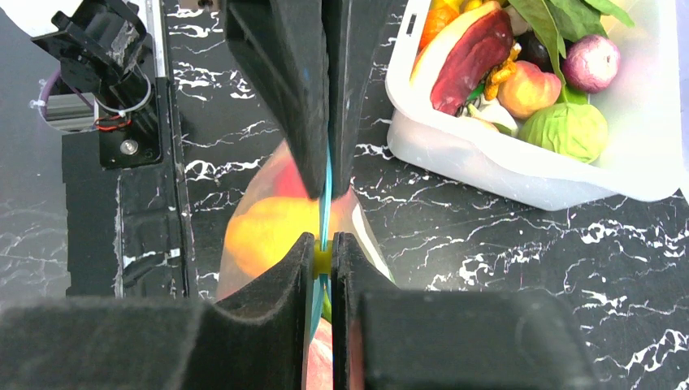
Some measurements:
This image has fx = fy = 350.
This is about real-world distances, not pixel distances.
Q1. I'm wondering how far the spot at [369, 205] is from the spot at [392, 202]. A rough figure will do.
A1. 0.03 m

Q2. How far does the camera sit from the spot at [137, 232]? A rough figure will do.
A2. Around 0.40 m.

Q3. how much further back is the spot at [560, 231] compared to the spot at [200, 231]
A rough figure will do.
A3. by 0.06 m

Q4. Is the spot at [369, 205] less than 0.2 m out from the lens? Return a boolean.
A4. false

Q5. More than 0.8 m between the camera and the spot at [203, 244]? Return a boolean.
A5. false

